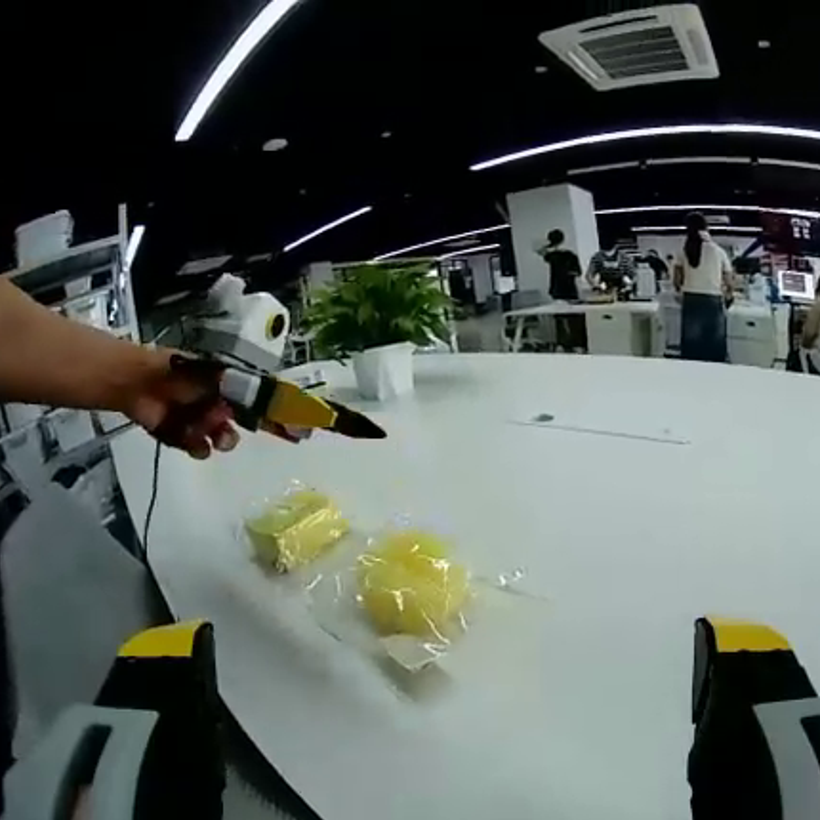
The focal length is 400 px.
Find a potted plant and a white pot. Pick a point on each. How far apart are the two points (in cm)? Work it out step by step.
Potted plant: pixel (382, 313), depth ~ 86.9 cm
White pot: pixel (386, 367), depth ~ 92.6 cm
Gap across the image ~ 11.5 cm
Depth gap = 92.6 - 86.9 = 5.7 cm
Distance = sqrt(gap across the image**2 + depth gap**2) = sqrt(11.5**2 + 5.7**2) = 12.8 cm
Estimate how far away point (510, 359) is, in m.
1.328
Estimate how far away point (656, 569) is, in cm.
29.4
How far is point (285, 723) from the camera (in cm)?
19.5
